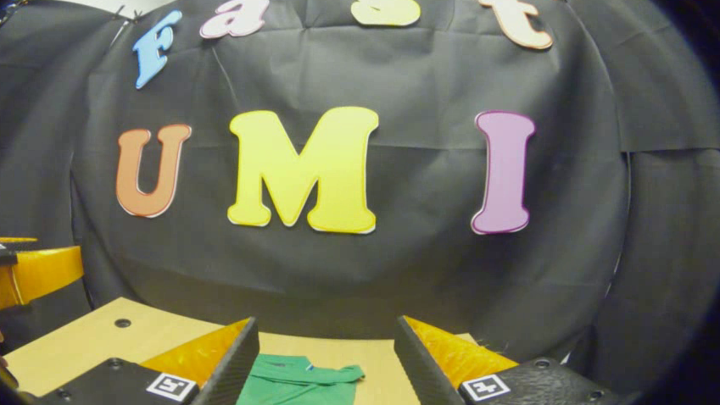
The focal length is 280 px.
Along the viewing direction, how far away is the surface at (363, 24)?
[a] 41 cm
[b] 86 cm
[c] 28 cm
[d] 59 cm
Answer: [d] 59 cm
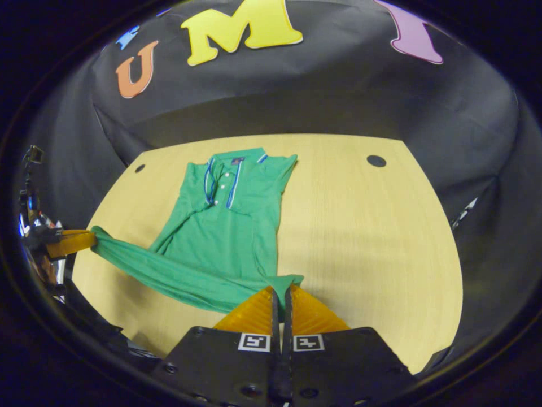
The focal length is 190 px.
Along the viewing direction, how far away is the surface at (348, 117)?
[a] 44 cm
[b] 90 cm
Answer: [a] 44 cm
